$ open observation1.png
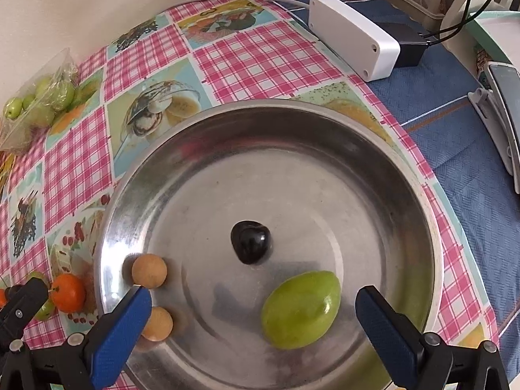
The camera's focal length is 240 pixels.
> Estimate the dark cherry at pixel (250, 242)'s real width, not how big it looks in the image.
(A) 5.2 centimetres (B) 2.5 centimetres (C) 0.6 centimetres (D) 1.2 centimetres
B
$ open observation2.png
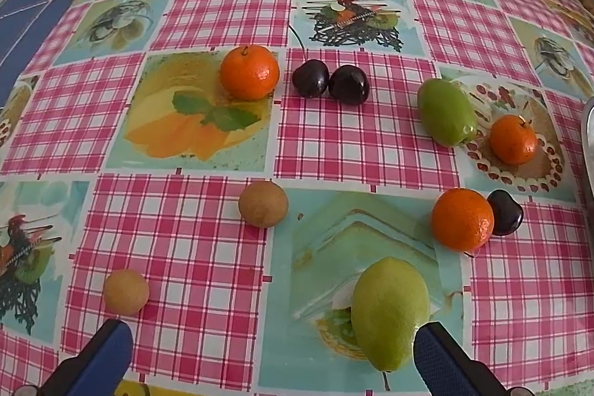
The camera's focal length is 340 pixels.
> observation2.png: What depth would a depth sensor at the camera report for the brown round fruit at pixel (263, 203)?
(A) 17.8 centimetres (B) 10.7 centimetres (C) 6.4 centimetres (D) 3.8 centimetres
A
